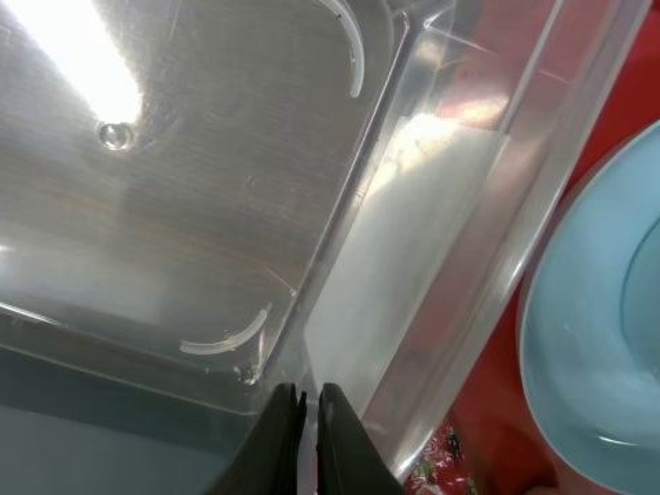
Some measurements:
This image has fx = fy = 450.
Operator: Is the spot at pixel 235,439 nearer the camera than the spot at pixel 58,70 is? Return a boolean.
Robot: false
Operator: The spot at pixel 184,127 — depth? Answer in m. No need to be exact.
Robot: about 0.16 meters
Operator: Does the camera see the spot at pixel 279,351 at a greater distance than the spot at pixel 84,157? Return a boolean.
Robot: true
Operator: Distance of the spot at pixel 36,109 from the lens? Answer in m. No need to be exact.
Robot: about 0.16 meters
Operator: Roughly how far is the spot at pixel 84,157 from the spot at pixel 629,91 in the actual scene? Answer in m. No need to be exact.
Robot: about 0.21 meters
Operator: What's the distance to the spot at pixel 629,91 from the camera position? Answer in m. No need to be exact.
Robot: about 0.18 meters
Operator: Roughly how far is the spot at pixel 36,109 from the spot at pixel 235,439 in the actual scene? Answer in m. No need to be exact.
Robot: about 0.16 meters
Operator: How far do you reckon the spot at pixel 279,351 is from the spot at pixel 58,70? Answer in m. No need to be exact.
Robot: about 0.14 meters
